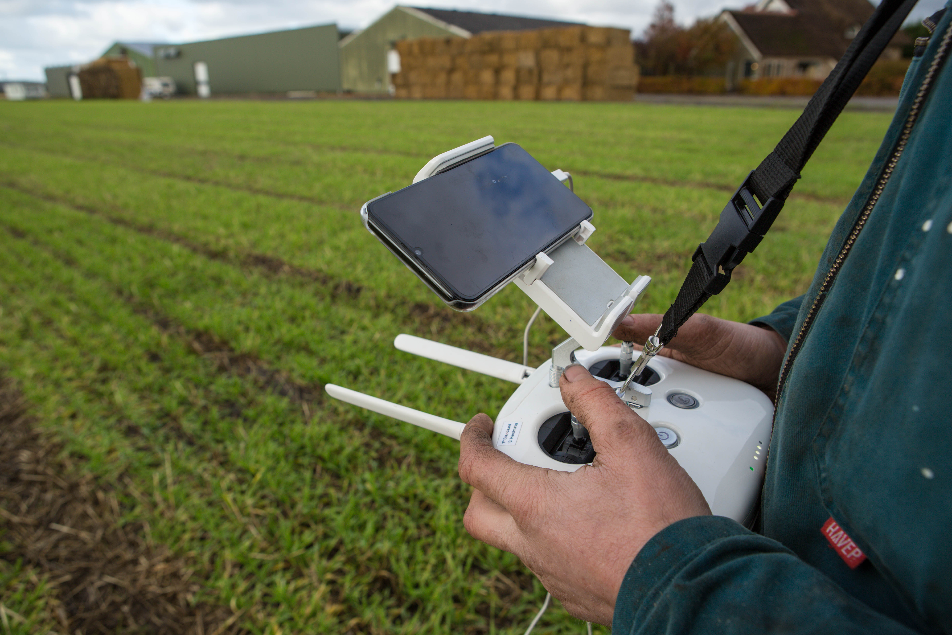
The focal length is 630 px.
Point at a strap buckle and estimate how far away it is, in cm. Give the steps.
Pixel: (735, 235)
Edge pixels: (704, 291), (753, 172)
Size in the image = √((753 − 704)² + (291 − 172)²) = 129 px
Actual size ≈ 7.2 cm
Depth = focal length × actual size ÷ size in the image = 630 × 7.2 ÷ 129 = 35.2 cm
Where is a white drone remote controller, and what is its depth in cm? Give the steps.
Pixel: (660, 396)
Edge pixels: (363, 213), (763, 461)
Size in the image = √((763 − 363)² + (461 − 213)²) = 471 px
Actual size ≈ 30.4 cm
Depth = focal length × actual size ÷ size in the image = 630 × 30.4 ÷ 471 = 40.7 cm
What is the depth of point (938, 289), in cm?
23.2
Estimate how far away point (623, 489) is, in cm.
31.2
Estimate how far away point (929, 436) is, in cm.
22.9
